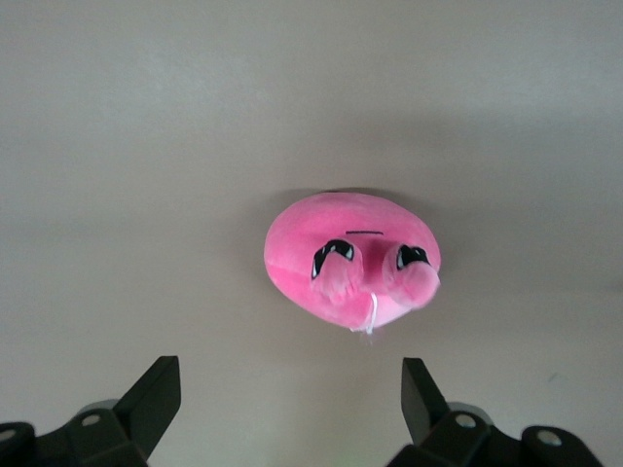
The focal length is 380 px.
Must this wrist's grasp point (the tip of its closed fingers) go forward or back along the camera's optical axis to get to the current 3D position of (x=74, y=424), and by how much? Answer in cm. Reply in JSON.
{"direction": "back", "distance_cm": 5.9}

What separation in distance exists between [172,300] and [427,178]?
0.371 m

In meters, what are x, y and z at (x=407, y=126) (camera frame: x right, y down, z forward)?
(0.108, -0.129, 0.439)

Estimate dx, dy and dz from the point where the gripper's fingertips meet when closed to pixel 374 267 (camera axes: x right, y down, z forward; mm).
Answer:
(63, -36, 172)

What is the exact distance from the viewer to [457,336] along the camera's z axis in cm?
53.2

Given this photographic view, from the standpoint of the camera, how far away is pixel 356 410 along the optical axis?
0.576 meters

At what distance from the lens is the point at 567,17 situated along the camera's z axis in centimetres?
40.3

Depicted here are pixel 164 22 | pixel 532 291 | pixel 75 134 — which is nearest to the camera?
pixel 164 22

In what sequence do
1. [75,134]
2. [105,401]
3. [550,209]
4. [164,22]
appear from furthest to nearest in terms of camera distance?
[105,401] > [550,209] > [75,134] > [164,22]

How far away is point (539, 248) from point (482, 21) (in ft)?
0.936

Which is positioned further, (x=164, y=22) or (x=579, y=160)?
(x=579, y=160)

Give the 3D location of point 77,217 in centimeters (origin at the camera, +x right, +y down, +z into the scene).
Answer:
(-30.0, -2.6, 47.4)

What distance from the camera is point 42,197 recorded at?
0.466 metres

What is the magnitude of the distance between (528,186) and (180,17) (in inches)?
17.60

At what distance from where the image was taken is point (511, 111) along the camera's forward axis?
1.423 feet

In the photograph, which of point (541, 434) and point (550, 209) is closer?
point (541, 434)

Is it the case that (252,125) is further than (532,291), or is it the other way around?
(532,291)

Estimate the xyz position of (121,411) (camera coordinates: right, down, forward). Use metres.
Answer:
(-0.060, 0.054, 0.116)

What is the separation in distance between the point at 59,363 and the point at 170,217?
0.293m

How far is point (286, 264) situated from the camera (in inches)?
14.87

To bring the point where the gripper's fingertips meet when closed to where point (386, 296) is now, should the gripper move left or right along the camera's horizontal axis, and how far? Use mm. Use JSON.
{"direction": "right", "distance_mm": 77}

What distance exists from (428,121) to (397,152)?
1.94 inches

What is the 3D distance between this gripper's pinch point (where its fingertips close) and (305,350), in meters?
0.389

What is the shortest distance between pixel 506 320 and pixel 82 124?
0.601 metres

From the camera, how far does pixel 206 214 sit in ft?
1.552

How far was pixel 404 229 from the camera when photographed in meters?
0.360

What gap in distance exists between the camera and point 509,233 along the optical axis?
483 millimetres
